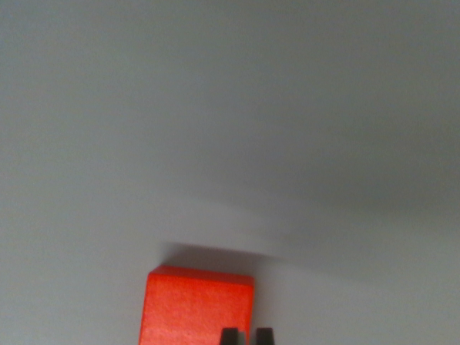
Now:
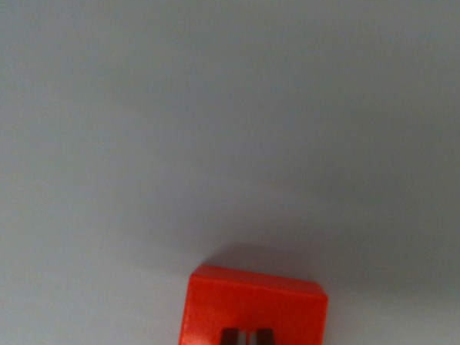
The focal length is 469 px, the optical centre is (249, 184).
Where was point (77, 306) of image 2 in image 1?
[63, 301]
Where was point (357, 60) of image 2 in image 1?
[276, 102]
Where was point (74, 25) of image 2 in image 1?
[53, 80]
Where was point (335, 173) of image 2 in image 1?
[262, 190]
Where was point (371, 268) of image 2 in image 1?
[292, 263]
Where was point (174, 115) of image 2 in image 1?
[135, 149]
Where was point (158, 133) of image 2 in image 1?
[122, 163]
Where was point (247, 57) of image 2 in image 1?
[191, 101]
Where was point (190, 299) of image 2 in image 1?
[148, 291]
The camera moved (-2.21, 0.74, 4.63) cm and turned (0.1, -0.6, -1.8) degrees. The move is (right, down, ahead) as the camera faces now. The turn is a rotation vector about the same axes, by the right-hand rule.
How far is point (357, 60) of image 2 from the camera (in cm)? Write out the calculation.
Same point in image 1: (276, 102)
Lens distortion: small
Without the rotation = (276, 102) rotated by (-0.1, 0.6, 1.8) degrees = (283, 104)
Parallax in x = 283 - 357 = -74 px
Pixels from centre = 283 - 249 = 34 px
Depth = (focal length · move right - pixels from centre · move ahead) / parallax = (469 · (-2.21) - 34 · 4.63) / (-74) = (-1036.49 - 157.42) / (-74) = -1193.91 / (-74) = 16.1 cm
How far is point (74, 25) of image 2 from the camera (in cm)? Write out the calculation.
Same point in image 1: (53, 80)
Lens distortion: small
Without the rotation = (53, 80) rotated by (-0.1, 0.6, 1.8) degrees = (62, 75)
Parallax in y = 75 - 25 = 50 px
Pixels from centre = 75 - 184 = -109 px
Depth = (focal length · move down - pixels from centre · move ahead) / parallax = (469 · 0.74 - (-109) · 4.63) / 50 = (347.06 - (-504.67)) / 50 = 851.73 / 50 = 17.0 cm
